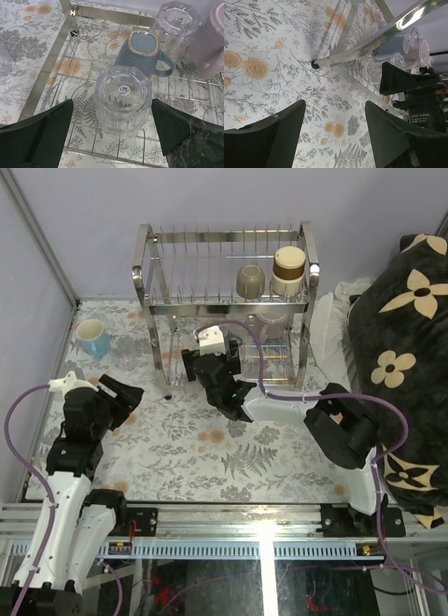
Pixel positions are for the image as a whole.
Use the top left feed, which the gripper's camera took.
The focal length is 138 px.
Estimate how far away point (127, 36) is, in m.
0.367
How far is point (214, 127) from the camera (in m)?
0.072
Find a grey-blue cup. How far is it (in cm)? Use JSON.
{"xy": [141, 50], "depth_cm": 17.6}
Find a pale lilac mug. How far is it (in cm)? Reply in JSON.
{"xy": [213, 45], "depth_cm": 21.9}
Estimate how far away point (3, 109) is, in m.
0.269
